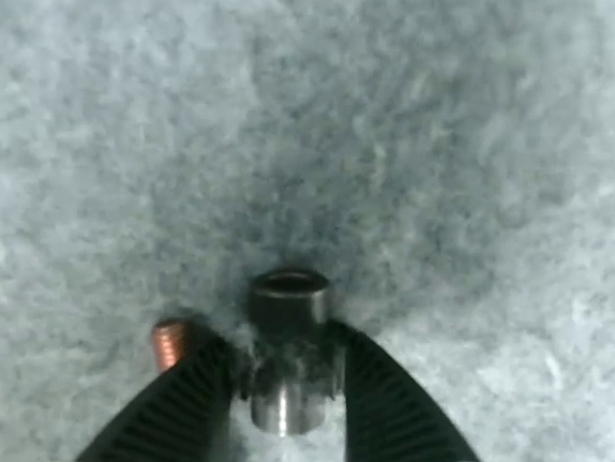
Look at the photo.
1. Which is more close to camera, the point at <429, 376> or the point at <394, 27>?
The point at <394, 27>, I think.
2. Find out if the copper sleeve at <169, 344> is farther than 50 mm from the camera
Yes
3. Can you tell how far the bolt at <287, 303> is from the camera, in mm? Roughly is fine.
Approximately 110 mm.
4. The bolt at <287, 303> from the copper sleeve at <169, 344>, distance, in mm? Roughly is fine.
My estimate is 30 mm.
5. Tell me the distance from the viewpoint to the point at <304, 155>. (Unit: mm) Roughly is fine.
Estimated at 109 mm.
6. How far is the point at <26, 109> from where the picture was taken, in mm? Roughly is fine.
Roughly 102 mm from the viewpoint.
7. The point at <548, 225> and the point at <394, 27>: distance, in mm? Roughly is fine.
About 59 mm, straight-line.
